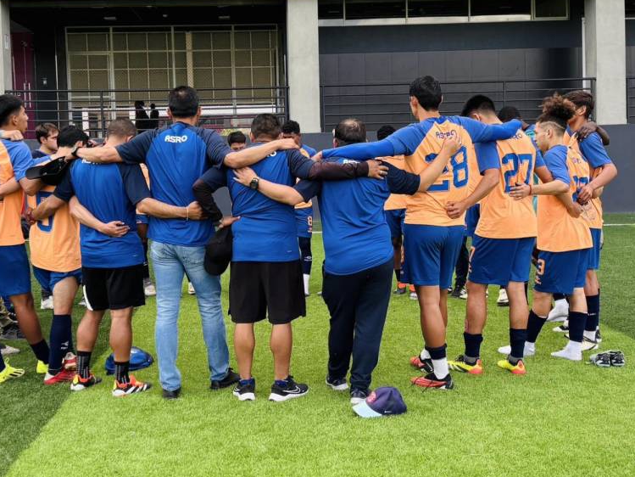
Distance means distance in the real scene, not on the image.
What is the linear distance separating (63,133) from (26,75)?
16002 millimetres

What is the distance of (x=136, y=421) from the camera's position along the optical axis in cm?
451

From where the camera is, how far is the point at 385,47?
20148mm

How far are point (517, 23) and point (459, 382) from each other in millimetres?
17053

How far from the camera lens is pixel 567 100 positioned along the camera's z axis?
595 centimetres

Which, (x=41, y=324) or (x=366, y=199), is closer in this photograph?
(x=366, y=199)

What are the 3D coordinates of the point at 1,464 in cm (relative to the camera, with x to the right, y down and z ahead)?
(-167, 119, 383)

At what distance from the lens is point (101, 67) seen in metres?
20.3

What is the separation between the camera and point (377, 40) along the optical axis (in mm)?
20098

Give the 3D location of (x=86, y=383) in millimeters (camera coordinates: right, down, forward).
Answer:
(-1645, 1029, 5216)

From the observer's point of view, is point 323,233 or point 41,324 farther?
point 41,324

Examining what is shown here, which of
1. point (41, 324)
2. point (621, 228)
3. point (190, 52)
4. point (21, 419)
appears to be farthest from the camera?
point (190, 52)

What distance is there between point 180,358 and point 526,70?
1676cm

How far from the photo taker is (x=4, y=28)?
55.3 feet

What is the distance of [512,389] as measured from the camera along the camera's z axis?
5.21 metres

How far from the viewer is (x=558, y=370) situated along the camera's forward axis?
18.7 feet

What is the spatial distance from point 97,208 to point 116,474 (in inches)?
75.0

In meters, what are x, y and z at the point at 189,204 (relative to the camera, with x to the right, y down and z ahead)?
(-0.83, -0.22, 4.79)

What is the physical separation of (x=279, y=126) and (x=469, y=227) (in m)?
4.27

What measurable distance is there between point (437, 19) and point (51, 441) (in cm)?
1810

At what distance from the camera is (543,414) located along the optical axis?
4.67 m

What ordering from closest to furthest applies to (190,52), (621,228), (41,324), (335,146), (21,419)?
(21,419)
(335,146)
(41,324)
(621,228)
(190,52)

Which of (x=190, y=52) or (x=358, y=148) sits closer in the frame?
(x=358, y=148)
